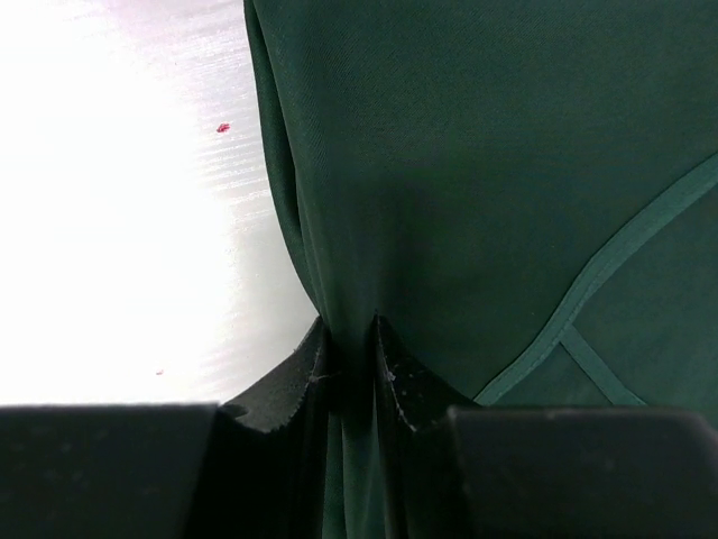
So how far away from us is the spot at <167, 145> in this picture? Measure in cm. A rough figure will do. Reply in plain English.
The distance between the lens and the spot at <167, 145> is 12 cm.
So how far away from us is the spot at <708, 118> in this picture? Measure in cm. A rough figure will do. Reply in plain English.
The distance between the lens and the spot at <708, 118> is 15 cm.
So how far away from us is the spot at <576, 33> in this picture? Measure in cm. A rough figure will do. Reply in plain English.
The distance between the lens and the spot at <576, 33> is 13 cm.
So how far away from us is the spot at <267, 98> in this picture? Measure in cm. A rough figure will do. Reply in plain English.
The distance between the lens and the spot at <267, 98> is 12 cm.
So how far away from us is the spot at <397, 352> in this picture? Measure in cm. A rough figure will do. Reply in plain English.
The distance between the lens and the spot at <397, 352> is 12 cm.
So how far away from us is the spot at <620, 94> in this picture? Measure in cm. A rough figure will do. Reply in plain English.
The distance between the lens and the spot at <620, 94> is 14 cm.
